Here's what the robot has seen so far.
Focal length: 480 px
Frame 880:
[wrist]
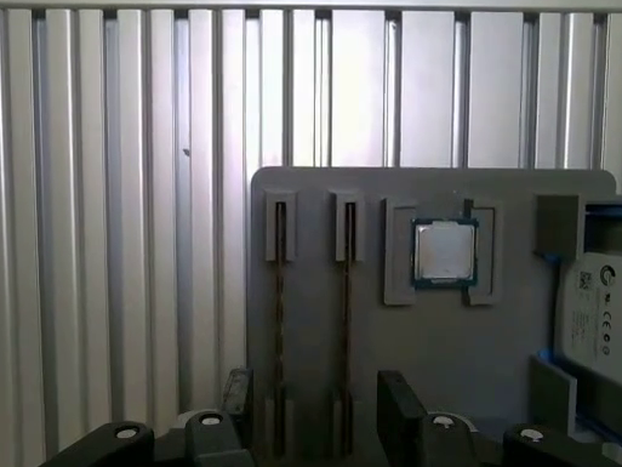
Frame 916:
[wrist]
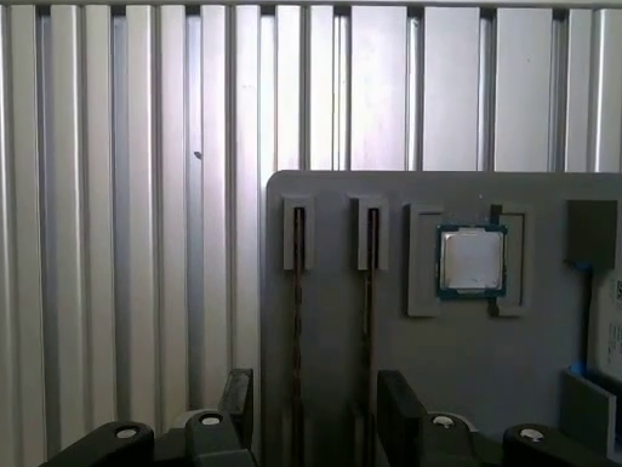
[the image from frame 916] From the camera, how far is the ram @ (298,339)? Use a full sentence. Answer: Measured from the camera, the ram @ (298,339) is 25.2 cm away.
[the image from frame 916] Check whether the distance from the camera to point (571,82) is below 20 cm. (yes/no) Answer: no
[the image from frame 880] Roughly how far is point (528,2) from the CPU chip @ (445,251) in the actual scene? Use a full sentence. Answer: Measured point to point, point (528,2) and the CPU chip @ (445,251) are 15.0 cm apart.
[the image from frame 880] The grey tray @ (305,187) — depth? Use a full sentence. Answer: The estimated depth of the grey tray @ (305,187) from the camera is 26.6 cm.
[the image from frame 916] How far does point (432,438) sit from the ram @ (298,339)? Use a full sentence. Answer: The 3D distance between the ram @ (298,339) and point (432,438) comes to 15.3 cm.
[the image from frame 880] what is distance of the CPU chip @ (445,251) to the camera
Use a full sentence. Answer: The camera's distance to the CPU chip @ (445,251) comes out to 26.2 cm.
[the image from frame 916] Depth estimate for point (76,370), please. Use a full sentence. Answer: In camera coordinates, point (76,370) has a depth of 25.6 cm.
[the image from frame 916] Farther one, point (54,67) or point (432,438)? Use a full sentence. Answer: Depth comparison of point (54,67) and point (432,438): the farther is point (54,67).
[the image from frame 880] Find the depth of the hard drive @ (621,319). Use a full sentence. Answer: Relative to the camera, the hard drive @ (621,319) sits at a depth of 22.7 cm.
